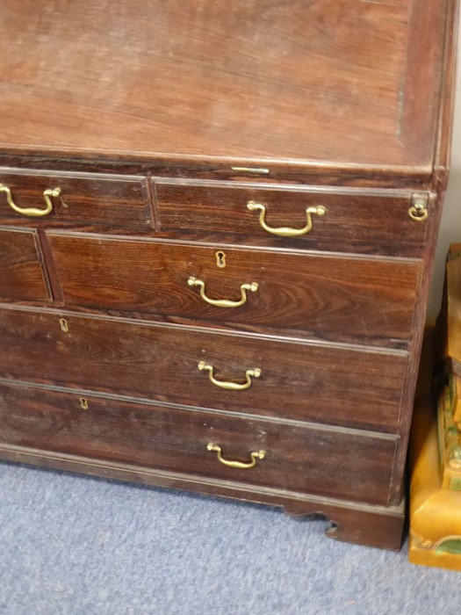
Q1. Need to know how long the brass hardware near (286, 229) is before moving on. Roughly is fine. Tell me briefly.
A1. Somewhere around 0.1m.

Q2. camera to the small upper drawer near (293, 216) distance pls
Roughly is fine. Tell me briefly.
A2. Roughly 1.3m from the viewpoint.

